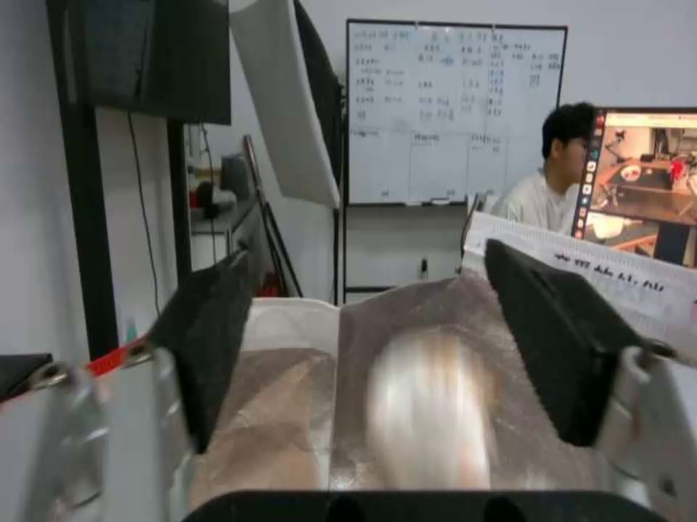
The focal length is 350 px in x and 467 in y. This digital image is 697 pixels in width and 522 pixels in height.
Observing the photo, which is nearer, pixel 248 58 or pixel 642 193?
pixel 642 193

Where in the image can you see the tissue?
(429,407)

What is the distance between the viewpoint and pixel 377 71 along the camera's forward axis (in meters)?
2.469

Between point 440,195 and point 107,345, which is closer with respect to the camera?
point 107,345

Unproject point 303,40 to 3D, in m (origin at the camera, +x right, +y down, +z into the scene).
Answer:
(-0.188, -0.671, 1.435)

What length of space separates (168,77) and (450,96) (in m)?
2.178

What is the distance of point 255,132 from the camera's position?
2635 millimetres

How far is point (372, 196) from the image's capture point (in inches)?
105.22

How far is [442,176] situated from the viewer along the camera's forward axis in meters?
2.755

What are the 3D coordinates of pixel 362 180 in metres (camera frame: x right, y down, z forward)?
(0.098, -0.448, 2.649)

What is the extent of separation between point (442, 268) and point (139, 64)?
263.6cm

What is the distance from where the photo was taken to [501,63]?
8.483 ft

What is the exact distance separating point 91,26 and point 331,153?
111.9 centimetres

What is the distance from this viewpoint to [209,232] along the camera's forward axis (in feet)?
5.538

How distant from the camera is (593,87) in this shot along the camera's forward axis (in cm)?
272.7

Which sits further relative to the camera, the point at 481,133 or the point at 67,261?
the point at 481,133

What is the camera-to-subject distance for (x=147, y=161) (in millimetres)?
1105

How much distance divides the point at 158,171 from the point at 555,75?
9.144ft
